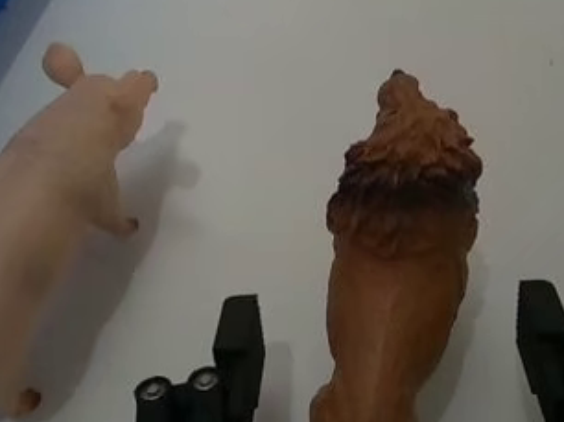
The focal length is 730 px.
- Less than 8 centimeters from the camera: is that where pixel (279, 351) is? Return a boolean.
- False
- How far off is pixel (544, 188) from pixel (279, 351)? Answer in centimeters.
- I get 9.1 centimeters.
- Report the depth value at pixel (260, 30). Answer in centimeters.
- The camera is 25.2 centimeters from pixel (260, 30).
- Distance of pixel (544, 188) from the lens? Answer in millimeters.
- 212 millimeters or so.
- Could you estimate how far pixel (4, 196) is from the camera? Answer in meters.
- Roughly 0.172 meters from the viewpoint.
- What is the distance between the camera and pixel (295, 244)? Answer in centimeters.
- 21.2 centimeters from the camera.
